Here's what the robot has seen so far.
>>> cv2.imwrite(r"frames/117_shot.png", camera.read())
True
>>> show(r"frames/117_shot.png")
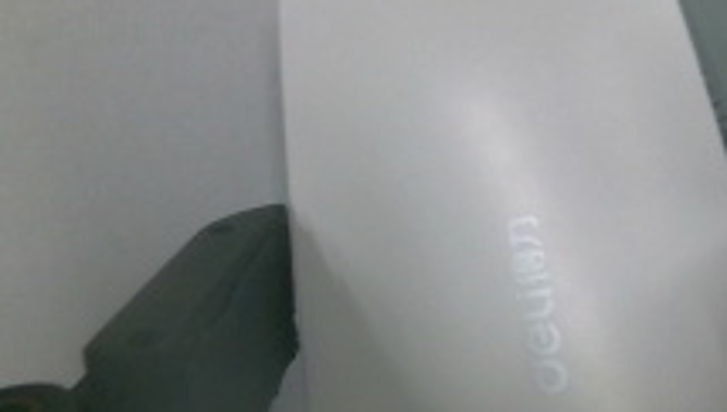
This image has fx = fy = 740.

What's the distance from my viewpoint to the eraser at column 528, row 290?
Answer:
approximately 7.9 centimetres
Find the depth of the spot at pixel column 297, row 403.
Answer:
approximately 11.9 centimetres
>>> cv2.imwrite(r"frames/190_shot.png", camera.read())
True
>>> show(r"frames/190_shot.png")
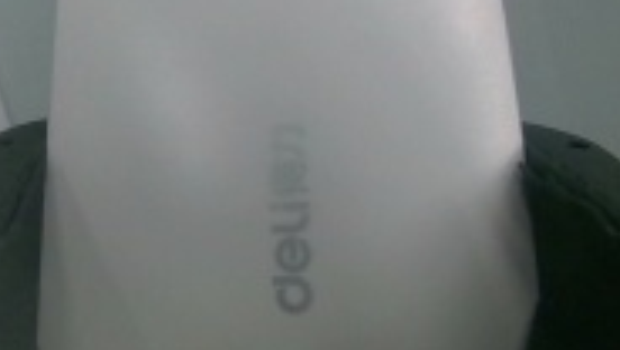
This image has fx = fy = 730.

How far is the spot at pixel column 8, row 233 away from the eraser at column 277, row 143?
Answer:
approximately 3.1 centimetres
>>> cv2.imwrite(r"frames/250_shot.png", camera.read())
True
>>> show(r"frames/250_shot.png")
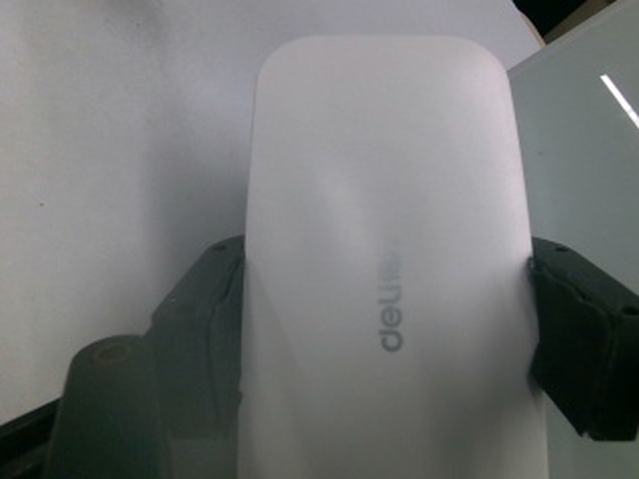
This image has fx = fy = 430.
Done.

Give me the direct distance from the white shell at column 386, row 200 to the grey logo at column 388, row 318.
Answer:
approximately 2.2 centimetres
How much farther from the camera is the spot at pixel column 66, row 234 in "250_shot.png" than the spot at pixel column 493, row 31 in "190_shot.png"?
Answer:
2.3 centimetres
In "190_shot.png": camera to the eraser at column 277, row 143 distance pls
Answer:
approximately 8.3 centimetres
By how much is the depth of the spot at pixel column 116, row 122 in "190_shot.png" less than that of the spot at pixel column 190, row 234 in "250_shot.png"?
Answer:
5.0 centimetres
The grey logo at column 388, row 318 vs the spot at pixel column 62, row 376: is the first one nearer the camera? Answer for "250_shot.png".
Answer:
yes
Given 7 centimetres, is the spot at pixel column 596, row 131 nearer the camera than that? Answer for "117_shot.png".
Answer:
no
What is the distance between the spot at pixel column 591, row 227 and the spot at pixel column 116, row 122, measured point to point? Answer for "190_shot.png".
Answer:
approximately 5.2 centimetres
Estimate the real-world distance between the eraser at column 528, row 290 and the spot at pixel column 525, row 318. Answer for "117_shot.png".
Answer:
approximately 0.3 centimetres
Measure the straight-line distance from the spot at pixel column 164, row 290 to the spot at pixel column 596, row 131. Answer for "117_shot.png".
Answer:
approximately 5.1 centimetres
